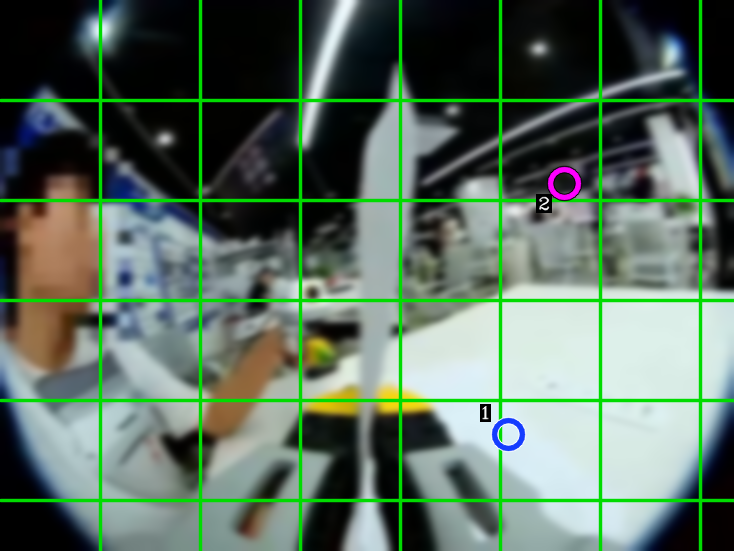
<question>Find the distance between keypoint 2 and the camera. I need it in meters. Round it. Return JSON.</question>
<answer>{"value_m": 1.82}</answer>
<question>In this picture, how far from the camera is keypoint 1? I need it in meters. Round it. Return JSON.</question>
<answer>{"value_m": 0.24}</answer>
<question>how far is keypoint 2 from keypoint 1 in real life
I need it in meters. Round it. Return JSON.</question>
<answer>{"value_m": 2.82}</answer>
